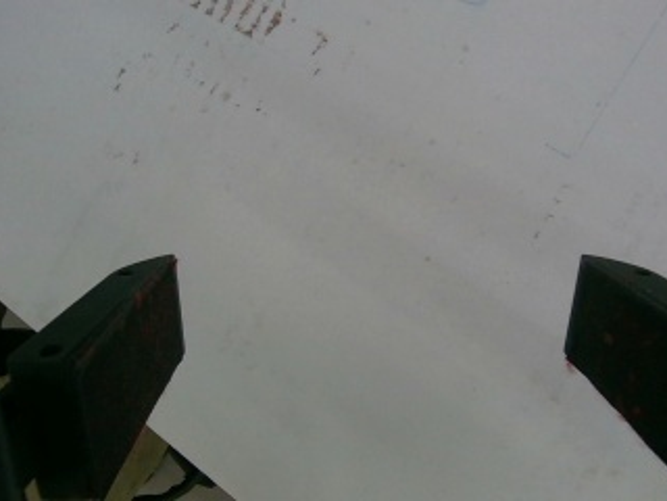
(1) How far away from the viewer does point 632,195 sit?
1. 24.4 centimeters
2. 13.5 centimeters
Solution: 1. 24.4 centimeters
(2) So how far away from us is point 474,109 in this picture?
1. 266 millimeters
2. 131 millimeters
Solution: 1. 266 millimeters
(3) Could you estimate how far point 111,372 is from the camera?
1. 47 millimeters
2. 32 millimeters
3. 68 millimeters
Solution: 3. 68 millimeters
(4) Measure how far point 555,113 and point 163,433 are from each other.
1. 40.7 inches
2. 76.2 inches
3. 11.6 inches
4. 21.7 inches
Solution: 3. 11.6 inches
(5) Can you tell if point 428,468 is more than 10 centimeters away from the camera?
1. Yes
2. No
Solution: 1. Yes
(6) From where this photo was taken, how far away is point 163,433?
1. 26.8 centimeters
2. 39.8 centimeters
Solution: 1. 26.8 centimeters
